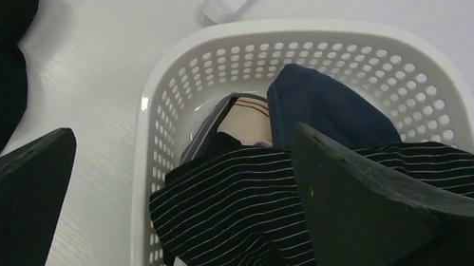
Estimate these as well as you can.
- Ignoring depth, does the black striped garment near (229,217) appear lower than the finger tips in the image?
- Yes
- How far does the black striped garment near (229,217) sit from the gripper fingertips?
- 8.1 centimetres
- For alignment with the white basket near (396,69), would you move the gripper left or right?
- Right
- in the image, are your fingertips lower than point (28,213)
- No
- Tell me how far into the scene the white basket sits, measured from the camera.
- 30.0 centimetres
